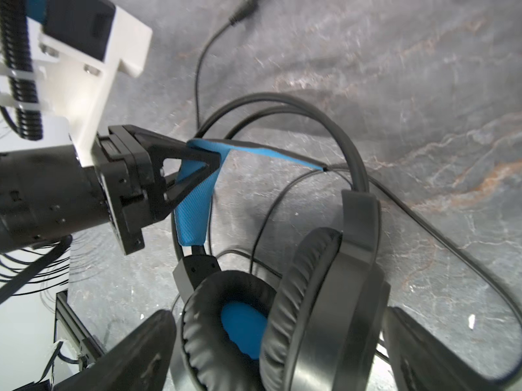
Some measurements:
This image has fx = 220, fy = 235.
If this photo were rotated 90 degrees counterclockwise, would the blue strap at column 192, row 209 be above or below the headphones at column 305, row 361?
Below
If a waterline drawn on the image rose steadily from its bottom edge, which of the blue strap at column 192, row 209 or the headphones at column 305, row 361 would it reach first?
The headphones
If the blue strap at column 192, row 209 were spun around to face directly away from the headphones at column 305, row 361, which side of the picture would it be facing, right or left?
Left
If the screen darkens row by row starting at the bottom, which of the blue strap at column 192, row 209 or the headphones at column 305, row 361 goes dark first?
The headphones
